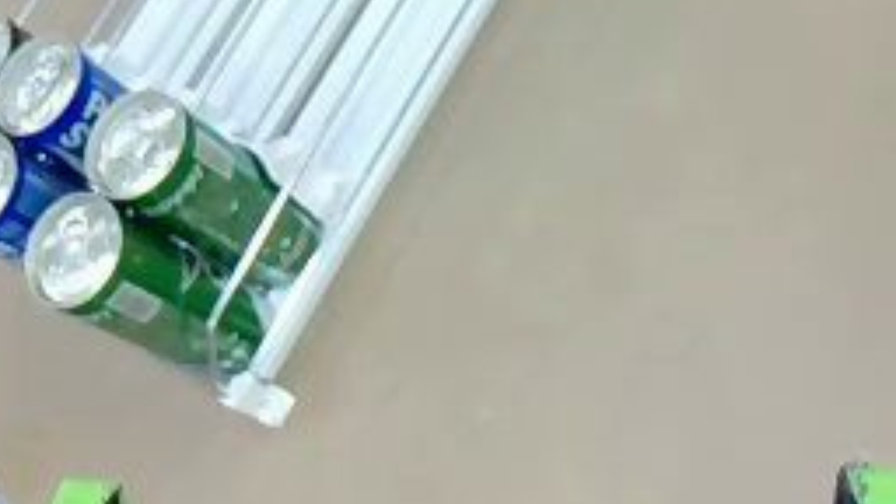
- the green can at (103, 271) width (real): 0.047 m
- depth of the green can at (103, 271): 0.511 m
